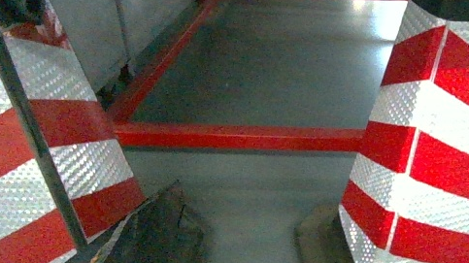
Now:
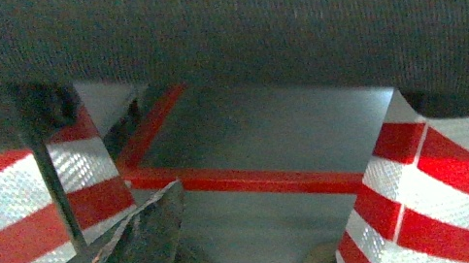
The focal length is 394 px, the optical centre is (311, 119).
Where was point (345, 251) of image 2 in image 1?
[348, 200]
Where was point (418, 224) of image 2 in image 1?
[434, 152]
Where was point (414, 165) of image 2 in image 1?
[431, 80]
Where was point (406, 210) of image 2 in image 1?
[421, 134]
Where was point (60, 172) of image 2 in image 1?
[22, 74]
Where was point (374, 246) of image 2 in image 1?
[383, 184]
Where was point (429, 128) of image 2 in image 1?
[449, 33]
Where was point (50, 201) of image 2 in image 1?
[10, 107]
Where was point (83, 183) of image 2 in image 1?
[52, 95]
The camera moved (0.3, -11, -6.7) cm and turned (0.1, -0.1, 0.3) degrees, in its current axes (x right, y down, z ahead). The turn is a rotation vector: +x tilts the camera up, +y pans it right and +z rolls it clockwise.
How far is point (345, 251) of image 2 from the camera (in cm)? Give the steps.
Match in image 1: (348, 200)
Lens distortion: small
Corrected for the turn = (348, 200) rotated by (-0.1, 0.1, -0.3) degrees = (349, 201)
Parallax in y = 201 - 251 = -50 px
Pixels from centre = 201 - 119 = 82 px
Depth = (focal length × move down - pixels from centre × move ahead) / parallax = (394 × (-11) - 82 × (-6.7)) / (-50) = (-4334 - (-549.4)) / (-50) = -3784.6 / (-50) = 75.7 cm
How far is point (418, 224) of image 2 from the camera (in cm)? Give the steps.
Match in image 1: (434, 152)
Lens distortion: small
Corrected for the turn = (434, 152) rotated by (-0.1, 0.1, -0.3) degrees = (435, 152)
Parallax in y = 152 - 224 = -72 px
Pixels from centre = 152 - 119 = 33 px
Depth = (focal length × move down - pixels from centre × move ahead) / parallax = (394 × (-11) - 33 × (-6.7)) / (-72) = (-4334 - (-221.1)) / (-72) = -4112.9 / (-72) = 57.1 cm
